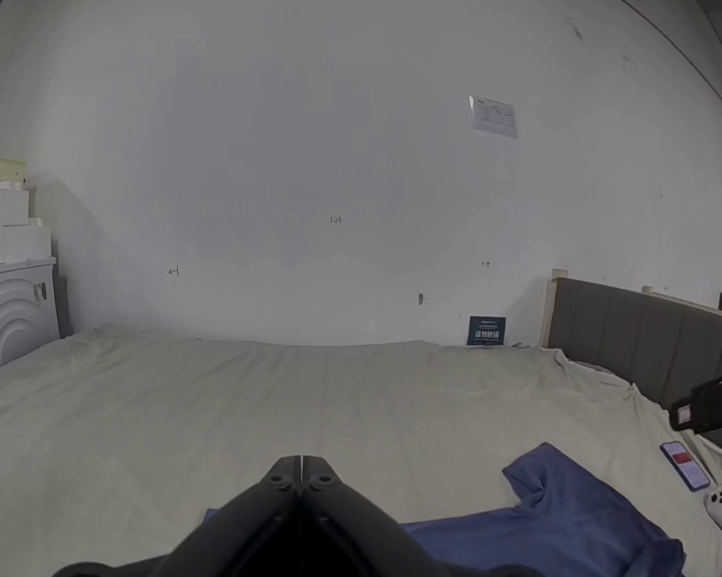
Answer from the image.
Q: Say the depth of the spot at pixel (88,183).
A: I'd say 99.7 centimetres.
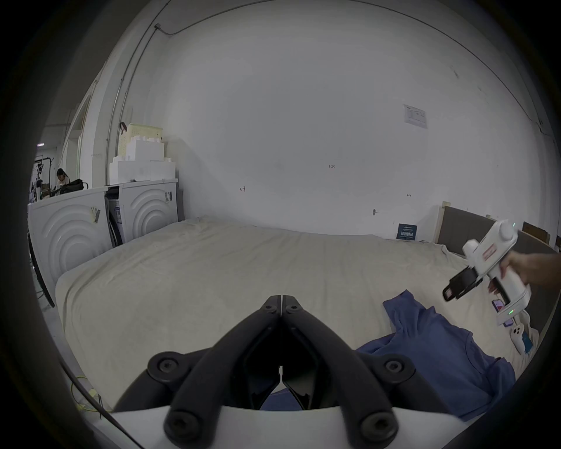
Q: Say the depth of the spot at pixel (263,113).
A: I'd say 104.4 centimetres.
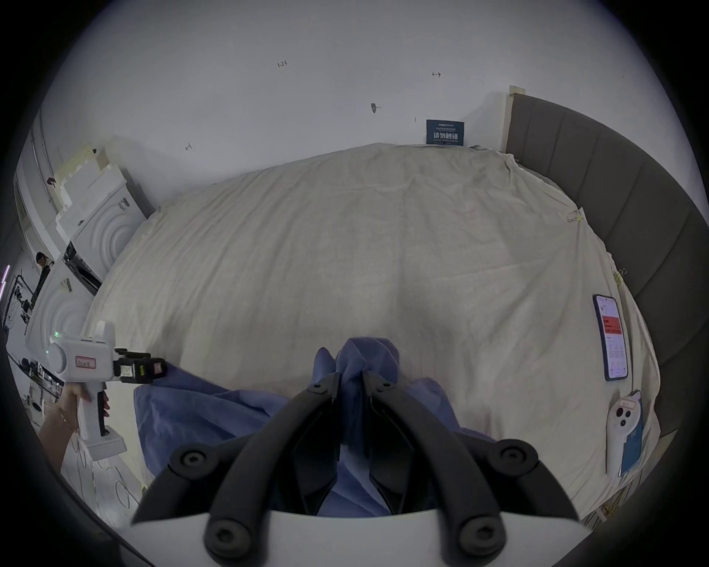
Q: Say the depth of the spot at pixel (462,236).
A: I'd say 34.8 centimetres.
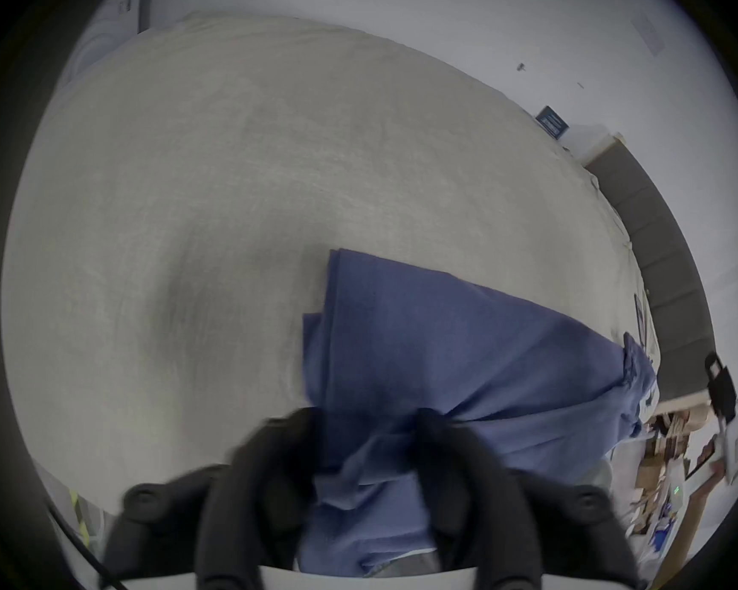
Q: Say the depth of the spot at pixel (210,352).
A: I'd say 9.6 centimetres.
